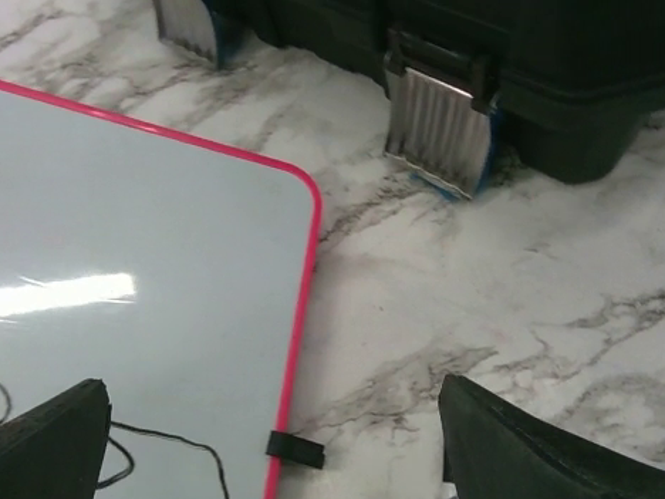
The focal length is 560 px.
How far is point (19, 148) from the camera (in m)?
0.298
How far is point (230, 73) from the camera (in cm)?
42.6
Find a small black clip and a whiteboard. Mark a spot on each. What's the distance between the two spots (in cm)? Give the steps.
Small black clip: pixel (287, 447), depth: about 29.2 cm
Whiteboard: pixel (31, 245), depth: about 28.9 cm
Difference in the image plane: about 17.0 cm
Depth difference = 29.2 - 28.9 = 0.3 cm
Straight-line distance = sqrt(difference in the image plane^2 + depth difference^2) = sqrt(17.0^2 + 0.3^2) = 17.0 cm
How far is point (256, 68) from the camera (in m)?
0.421
